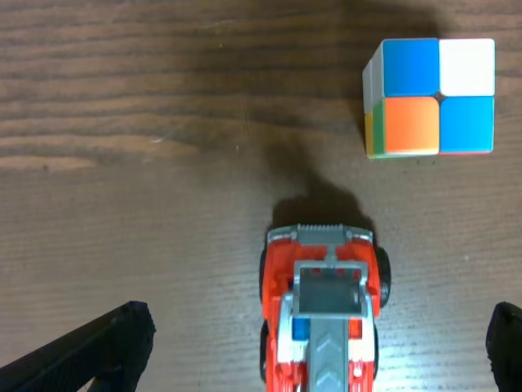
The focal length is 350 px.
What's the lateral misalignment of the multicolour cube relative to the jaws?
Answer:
right by 5 cm
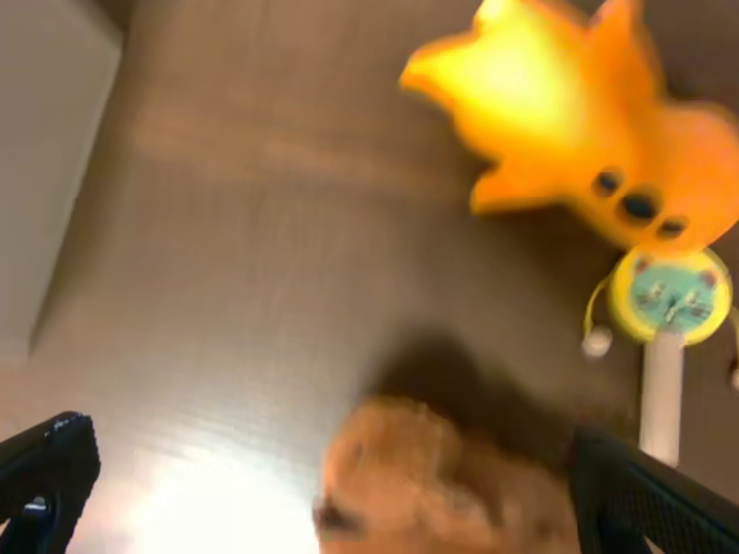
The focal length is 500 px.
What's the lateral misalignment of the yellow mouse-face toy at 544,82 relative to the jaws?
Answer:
right by 9 cm
